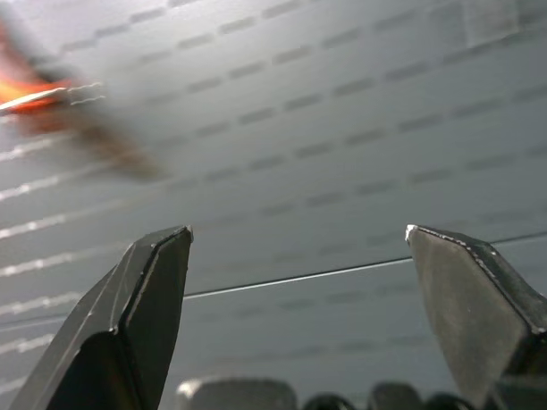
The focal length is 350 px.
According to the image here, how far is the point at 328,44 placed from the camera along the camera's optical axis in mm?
222

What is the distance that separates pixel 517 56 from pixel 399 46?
0.066 meters

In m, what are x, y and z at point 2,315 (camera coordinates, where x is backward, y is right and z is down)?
(-0.295, -0.232, 0.095)

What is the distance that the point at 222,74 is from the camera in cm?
23.7

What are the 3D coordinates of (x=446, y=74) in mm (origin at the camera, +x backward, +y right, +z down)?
(-211, 104, -79)

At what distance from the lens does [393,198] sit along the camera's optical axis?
0.228 metres

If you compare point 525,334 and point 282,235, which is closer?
point 525,334

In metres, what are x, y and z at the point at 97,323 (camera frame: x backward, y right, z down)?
(-0.061, -0.031, 0.021)

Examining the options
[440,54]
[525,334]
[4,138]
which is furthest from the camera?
[4,138]

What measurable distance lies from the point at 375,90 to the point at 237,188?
110 millimetres

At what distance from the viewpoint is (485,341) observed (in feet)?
0.232

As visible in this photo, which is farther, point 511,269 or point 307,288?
point 307,288

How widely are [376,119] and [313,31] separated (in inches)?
2.72

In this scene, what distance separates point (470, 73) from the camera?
0.683ft

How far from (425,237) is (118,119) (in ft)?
0.753

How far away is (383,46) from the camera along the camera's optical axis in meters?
0.216

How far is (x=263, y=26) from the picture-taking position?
229mm

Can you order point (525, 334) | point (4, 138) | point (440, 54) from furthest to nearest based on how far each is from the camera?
point (4, 138) > point (440, 54) > point (525, 334)

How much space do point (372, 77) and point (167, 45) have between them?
14.0 cm

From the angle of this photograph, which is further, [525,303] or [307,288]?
[307,288]

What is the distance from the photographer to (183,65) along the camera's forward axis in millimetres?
241

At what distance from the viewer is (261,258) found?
250 mm

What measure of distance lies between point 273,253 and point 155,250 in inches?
6.79
